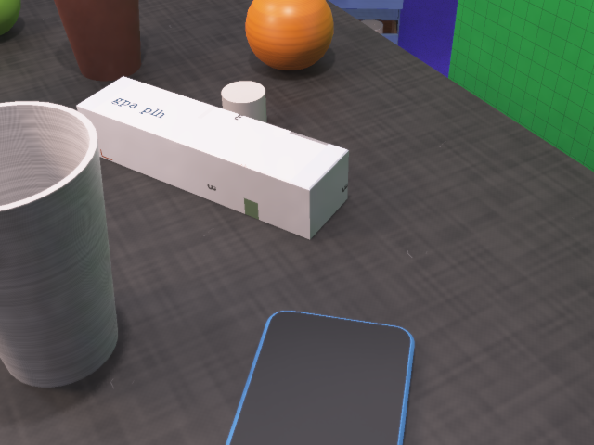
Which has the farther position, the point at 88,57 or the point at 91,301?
the point at 88,57

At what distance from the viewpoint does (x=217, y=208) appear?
1.447 ft

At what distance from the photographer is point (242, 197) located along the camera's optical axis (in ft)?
1.401

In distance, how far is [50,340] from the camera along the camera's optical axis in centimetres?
31.6

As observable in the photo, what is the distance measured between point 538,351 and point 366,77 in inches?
11.07

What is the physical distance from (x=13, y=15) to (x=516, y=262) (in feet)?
1.513

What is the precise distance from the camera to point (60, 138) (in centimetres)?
32.2

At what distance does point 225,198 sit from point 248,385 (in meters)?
0.140

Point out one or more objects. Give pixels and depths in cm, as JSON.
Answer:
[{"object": "cup", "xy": [53, 247], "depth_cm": 28.3}, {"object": "cap", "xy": [245, 99], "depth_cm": 48.7}, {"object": "box", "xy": [220, 155], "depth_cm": 41.9}]

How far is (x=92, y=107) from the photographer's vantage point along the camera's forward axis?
46.3 centimetres

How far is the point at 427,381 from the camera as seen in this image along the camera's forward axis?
13.34 inches

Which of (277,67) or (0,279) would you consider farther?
(277,67)

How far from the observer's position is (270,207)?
0.419 m

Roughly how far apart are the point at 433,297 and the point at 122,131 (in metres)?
0.218

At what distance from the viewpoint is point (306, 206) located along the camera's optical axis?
15.80 inches

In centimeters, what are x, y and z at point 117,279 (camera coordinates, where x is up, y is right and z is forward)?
(-3.1, -9.8, 39.5)

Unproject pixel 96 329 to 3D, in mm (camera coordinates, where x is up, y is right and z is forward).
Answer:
(-49, -92, 332)

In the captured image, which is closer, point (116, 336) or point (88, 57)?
point (116, 336)
